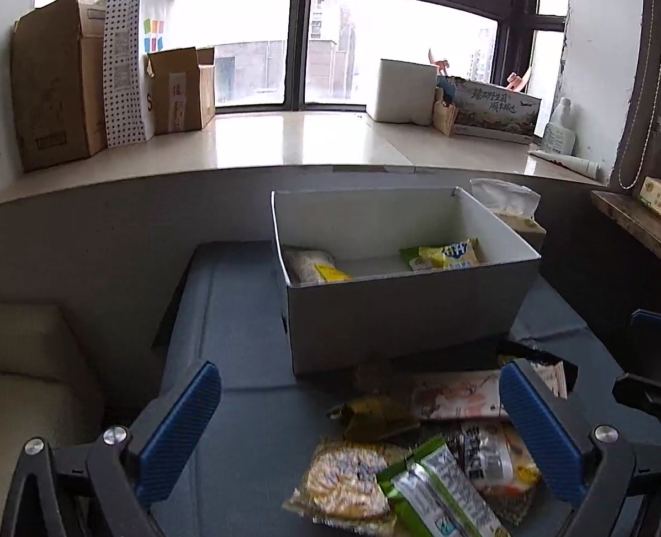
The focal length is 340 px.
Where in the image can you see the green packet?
(451,506)

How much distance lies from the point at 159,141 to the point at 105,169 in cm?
18.7

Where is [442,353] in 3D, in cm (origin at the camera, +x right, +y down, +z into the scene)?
(13.0, 10.1, 37.6)

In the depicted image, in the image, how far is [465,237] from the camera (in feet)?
1.611

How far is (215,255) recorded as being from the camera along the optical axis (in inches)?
21.01

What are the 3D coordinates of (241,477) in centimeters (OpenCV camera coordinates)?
(-8.2, 18.2, 25.1)

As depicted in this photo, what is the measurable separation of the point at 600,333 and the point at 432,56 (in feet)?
3.859

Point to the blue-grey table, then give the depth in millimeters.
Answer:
(236, 324), 409 millimeters

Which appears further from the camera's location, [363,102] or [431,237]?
[363,102]

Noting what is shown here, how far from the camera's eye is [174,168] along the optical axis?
1.655 ft

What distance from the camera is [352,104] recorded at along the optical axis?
39.24 inches

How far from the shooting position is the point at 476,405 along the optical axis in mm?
273

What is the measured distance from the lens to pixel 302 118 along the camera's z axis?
0.837 metres

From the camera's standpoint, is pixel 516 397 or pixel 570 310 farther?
pixel 570 310

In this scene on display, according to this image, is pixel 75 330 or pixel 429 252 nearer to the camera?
pixel 429 252

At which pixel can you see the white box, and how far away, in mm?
(402, 318), 331 mm

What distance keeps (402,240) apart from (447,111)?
18.27 inches

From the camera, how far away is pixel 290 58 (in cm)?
87.3

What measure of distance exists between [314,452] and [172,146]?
2.062 ft

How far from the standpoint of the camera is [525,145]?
2.809 feet
